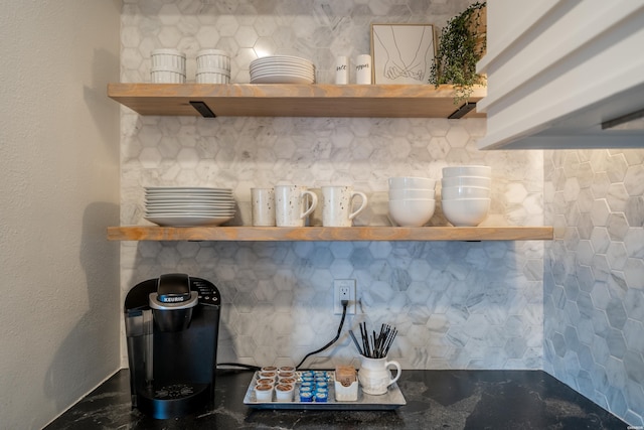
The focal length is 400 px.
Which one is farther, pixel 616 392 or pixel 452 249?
pixel 452 249

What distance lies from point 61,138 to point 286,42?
2.48 feet

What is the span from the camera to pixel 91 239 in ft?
3.92

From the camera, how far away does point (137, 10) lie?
1.37 meters

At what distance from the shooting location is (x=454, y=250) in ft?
4.51

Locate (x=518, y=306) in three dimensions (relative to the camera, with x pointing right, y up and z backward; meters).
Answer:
(0.67, -0.31, -1.37)

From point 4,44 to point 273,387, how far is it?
1.04 metres

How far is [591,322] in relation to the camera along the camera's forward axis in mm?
1127

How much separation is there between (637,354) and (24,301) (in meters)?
1.47

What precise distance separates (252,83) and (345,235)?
533mm

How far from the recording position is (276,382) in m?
1.17

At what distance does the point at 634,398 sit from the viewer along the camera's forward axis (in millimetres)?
990

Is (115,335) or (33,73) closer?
(33,73)

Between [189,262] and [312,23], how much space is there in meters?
0.92

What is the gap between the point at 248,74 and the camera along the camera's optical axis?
54.3 inches

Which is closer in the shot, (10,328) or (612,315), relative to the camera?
(10,328)

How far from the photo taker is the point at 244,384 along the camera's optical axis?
4.10 ft

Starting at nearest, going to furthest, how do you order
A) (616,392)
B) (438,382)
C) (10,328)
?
(10,328) < (616,392) < (438,382)

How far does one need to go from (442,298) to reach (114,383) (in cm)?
109

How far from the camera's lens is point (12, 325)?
89cm

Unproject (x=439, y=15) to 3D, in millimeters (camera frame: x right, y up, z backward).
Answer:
(401, 681, -1368)

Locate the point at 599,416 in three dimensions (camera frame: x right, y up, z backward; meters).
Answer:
(0.73, -0.53, -1.06)

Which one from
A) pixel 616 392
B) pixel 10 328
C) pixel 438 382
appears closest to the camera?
pixel 10 328
